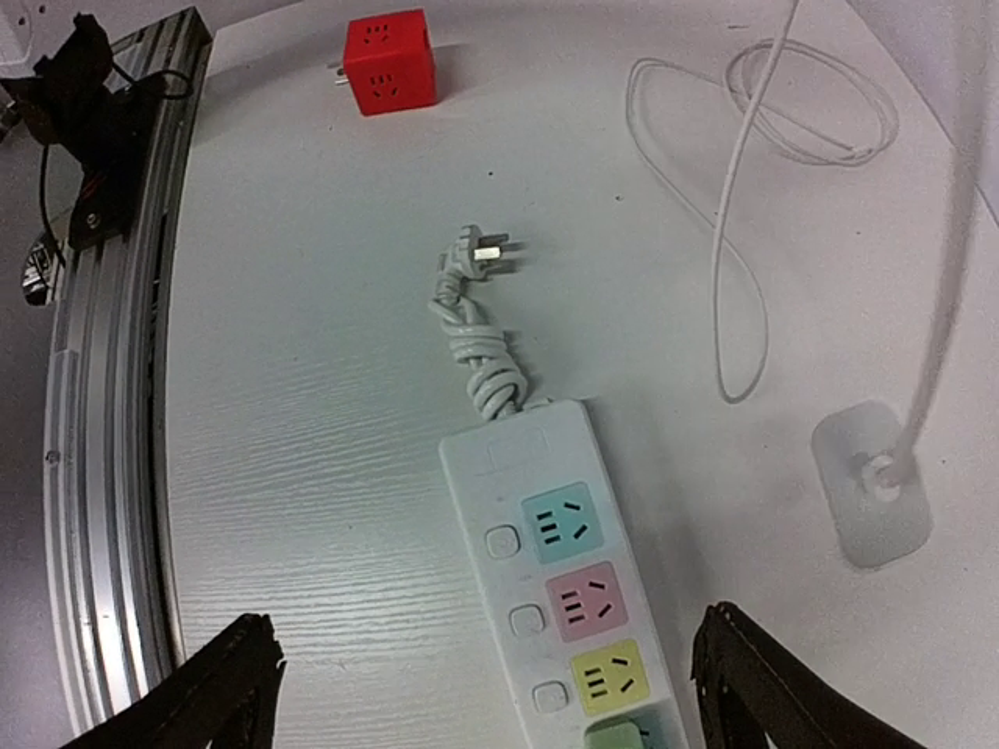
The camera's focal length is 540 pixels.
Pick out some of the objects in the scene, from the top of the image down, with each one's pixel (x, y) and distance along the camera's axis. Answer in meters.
- red cube power socket: [387, 60]; 0.336 m
- white cable: [746, 77]; 0.378 m
- white cable: [497, 387]; 0.283 m
- white power strip: [568, 612]; 0.243 m

